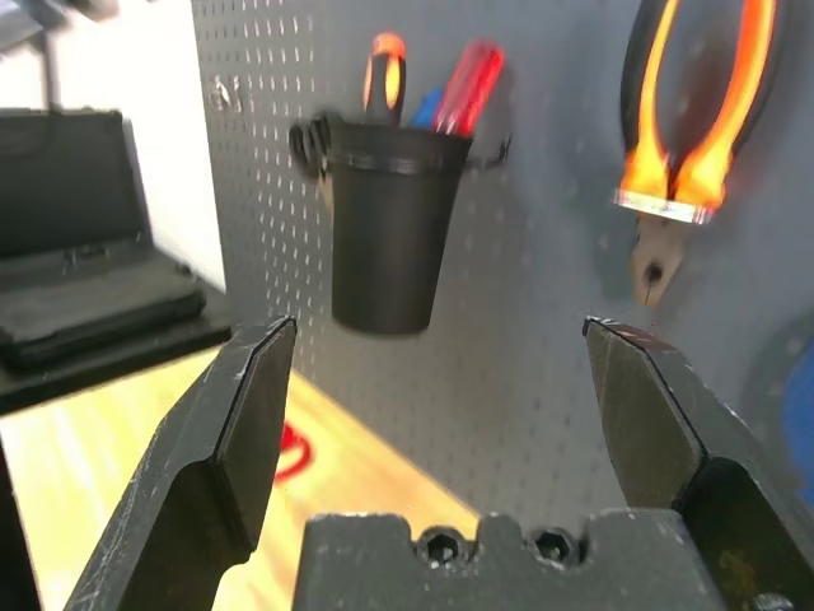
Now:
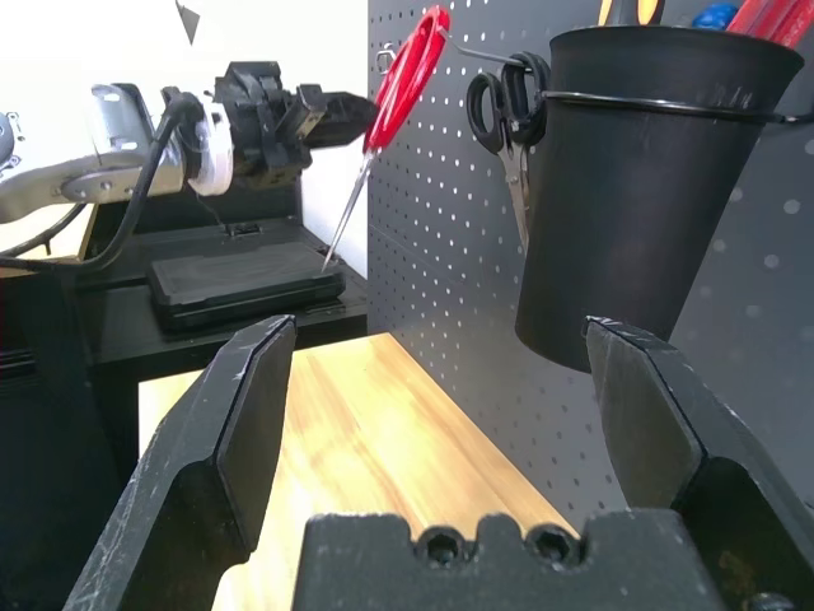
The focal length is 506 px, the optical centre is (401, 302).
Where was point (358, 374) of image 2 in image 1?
hidden
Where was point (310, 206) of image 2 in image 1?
[159, 225]
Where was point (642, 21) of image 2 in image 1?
[390, 104]
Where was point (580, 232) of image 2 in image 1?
[361, 248]
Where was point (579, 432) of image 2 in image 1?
[406, 392]
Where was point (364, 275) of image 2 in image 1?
[222, 290]
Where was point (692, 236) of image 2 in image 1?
[428, 245]
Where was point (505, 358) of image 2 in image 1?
[348, 345]
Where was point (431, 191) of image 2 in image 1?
[273, 213]
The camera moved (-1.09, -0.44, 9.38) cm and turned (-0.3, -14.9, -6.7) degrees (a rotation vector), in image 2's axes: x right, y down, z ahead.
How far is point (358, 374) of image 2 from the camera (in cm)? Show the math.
Match in image 1: hidden, so can't triangulate
Depth by eye ≈ 55.0 cm
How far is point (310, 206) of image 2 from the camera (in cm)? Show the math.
Match in image 1: (159, 225)
Lens distortion: small
Without the rotation = (159, 225) rotated by (0.3, 14.9, 6.7) degrees = (315, 210)
Shift in x = 315 - 310 = 5 px, too small to triangulate
Depth by eye ≈ 128.0 cm
